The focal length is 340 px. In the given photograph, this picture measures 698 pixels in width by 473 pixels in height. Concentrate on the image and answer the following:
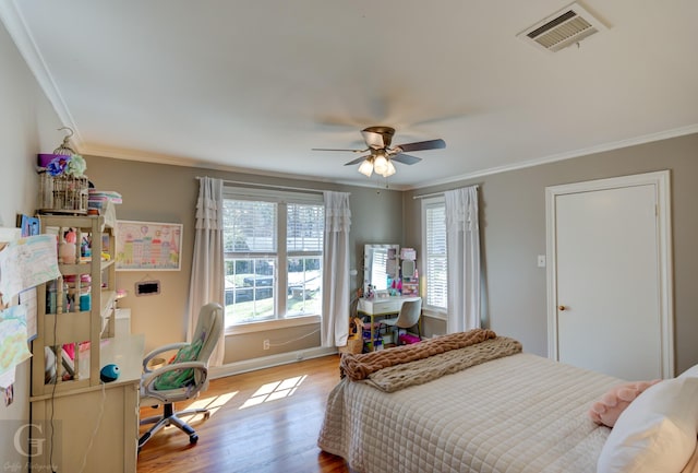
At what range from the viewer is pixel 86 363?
2.08m

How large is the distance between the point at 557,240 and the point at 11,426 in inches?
162

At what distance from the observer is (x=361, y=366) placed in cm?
222

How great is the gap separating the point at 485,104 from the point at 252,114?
155cm

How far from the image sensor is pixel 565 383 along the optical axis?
6.98 feet

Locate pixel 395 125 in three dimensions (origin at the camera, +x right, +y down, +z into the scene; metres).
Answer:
(0.34, -0.83, 2.50)

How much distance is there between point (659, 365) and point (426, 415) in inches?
93.1

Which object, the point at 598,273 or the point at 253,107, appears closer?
the point at 253,107

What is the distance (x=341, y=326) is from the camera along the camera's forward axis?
4508 millimetres

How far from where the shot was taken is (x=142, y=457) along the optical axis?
7.83 feet

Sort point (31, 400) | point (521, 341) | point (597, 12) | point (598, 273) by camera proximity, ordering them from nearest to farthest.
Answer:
point (597, 12) → point (31, 400) → point (598, 273) → point (521, 341)

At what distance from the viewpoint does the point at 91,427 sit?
1718 millimetres

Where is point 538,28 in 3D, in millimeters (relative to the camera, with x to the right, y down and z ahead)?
(788, -863, 1400)

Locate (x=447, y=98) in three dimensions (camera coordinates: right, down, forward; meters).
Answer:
(0.61, -0.85, 2.07)

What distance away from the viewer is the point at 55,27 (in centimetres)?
142

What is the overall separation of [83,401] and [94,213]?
38.3 inches

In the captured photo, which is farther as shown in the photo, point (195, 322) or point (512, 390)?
point (195, 322)

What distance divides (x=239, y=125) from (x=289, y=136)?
0.41 meters

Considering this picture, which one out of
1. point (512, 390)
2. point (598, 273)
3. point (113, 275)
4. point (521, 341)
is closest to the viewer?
point (512, 390)

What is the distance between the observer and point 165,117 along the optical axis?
239 cm

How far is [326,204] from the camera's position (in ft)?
14.7

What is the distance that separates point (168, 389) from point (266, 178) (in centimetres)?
250

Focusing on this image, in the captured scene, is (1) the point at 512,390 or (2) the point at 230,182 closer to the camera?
(1) the point at 512,390
